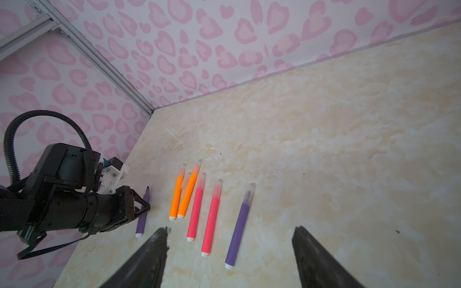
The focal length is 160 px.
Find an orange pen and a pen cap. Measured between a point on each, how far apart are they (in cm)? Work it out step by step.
Orange pen: at (183, 208), depth ≈ 36.2 cm
Pen cap: at (250, 188), depth ≈ 32.2 cm
Gap in the image plane ≈ 15.4 cm
Depth gap = 36.2 - 32.2 = 4.0 cm
Total distance = sqrt(gap in the image plane^2 + depth gap^2) = sqrt(15.4^2 + 4.0^2) = 15.9 cm
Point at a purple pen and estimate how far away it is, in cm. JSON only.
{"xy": [231, 257], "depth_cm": 26.7}
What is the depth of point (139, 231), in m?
0.384
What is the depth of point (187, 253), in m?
0.314
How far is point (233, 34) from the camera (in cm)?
46.5
